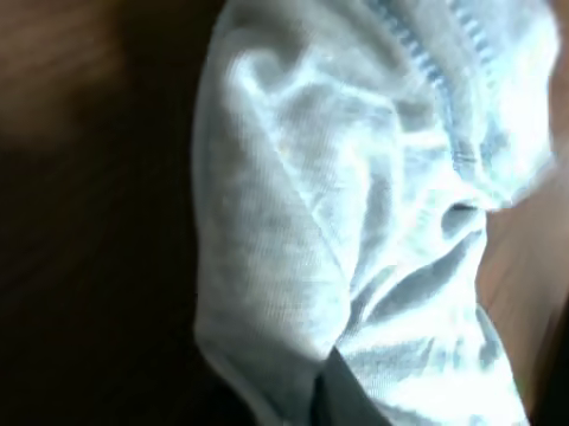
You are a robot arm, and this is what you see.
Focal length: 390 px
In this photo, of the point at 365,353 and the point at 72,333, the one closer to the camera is the point at 72,333.
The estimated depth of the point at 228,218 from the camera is 8cm.
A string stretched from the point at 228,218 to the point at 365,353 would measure 8cm.
